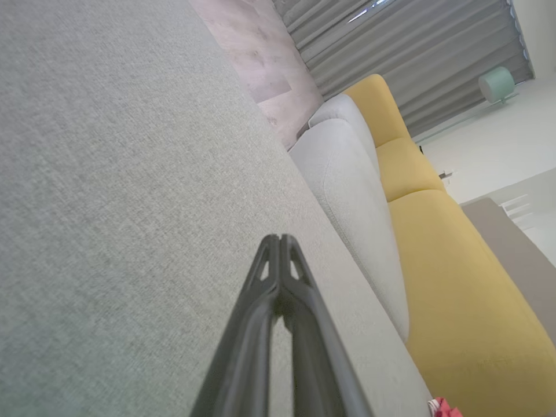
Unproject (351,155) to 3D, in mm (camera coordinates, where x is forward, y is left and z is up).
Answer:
(1047, -269, 195)

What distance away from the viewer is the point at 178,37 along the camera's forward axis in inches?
11.13

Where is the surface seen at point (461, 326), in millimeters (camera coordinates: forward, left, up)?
(780, -524, -338)

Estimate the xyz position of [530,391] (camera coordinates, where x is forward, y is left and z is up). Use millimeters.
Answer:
(666, -646, -466)

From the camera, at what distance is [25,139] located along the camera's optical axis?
0.125m

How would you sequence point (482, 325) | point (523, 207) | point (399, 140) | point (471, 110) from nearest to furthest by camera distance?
point (482, 325), point (523, 207), point (399, 140), point (471, 110)

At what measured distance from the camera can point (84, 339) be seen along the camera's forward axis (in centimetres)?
11.4

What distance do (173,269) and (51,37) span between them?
15.0 centimetres

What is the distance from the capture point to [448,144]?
267.3 cm

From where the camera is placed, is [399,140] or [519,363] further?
[399,140]

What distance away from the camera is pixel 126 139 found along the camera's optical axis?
17.2 centimetres

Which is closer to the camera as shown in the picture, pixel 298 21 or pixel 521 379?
pixel 521 379

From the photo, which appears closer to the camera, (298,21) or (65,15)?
(65,15)

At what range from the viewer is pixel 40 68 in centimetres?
14.5

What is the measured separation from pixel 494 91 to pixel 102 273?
3.433m

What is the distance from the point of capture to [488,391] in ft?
2.252

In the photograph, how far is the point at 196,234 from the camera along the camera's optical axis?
0.185m

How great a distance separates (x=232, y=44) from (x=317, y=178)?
47.51 inches

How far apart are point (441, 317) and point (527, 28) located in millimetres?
3425

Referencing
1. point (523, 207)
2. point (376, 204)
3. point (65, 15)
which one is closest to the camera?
point (65, 15)

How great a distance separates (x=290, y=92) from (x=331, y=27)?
158.3 centimetres

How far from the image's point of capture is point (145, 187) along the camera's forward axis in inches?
6.60

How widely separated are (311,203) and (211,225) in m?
0.219
